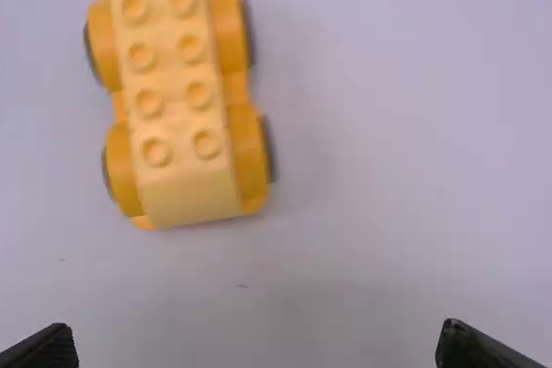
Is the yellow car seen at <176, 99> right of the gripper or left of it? Left.
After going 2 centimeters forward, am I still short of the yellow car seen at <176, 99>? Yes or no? Yes.
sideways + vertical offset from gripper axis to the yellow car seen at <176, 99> 2.6 centimeters to the left; 5.0 centimeters up.
